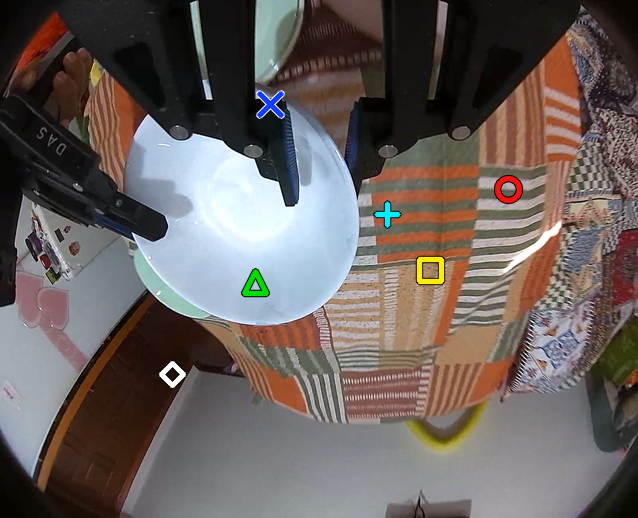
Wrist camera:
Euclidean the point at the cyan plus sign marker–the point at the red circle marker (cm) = 14.3
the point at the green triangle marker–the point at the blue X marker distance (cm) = 11.8
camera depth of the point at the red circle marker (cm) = 19.5
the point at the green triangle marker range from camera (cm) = 16.0
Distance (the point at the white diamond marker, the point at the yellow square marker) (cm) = 226.2
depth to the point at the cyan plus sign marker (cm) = 24.6
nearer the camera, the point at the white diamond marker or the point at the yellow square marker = point at the yellow square marker
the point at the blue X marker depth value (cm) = 6.5
